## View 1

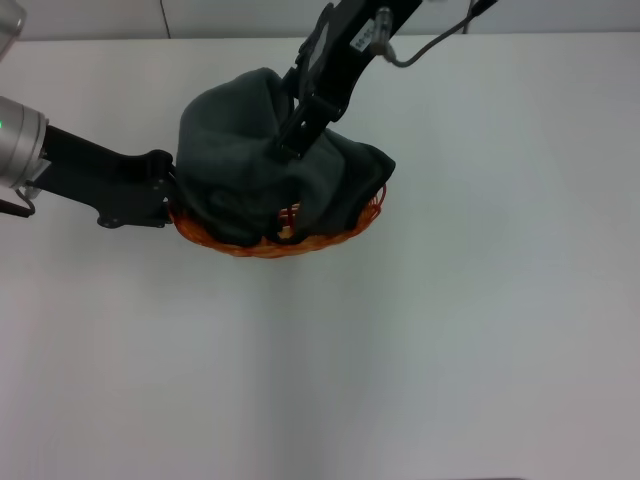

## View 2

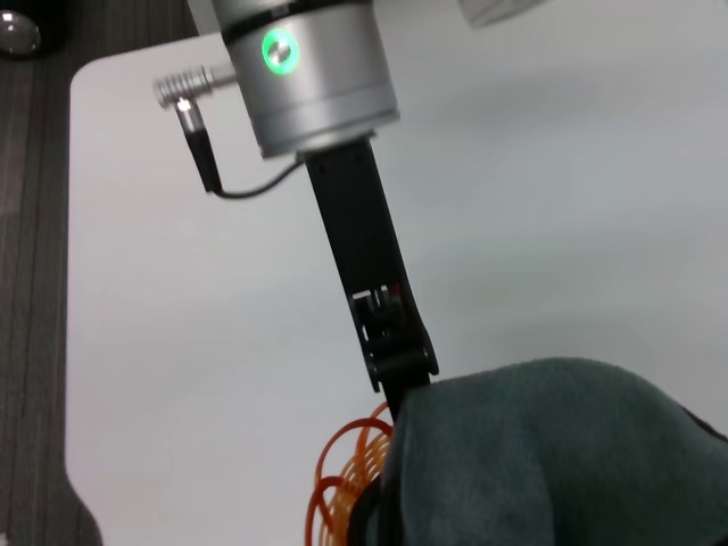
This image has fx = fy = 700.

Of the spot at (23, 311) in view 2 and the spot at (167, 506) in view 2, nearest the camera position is the spot at (167, 506) in view 2.
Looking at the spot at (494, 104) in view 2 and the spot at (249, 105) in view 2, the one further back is the spot at (494, 104) in view 2.
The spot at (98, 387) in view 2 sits 43 cm from the camera.
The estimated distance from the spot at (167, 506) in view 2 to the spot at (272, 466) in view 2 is 6 cm.
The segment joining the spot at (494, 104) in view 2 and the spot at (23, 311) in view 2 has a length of 109 cm.
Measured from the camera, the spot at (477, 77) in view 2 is 48 cm away.
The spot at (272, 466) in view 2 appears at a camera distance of 40 cm.
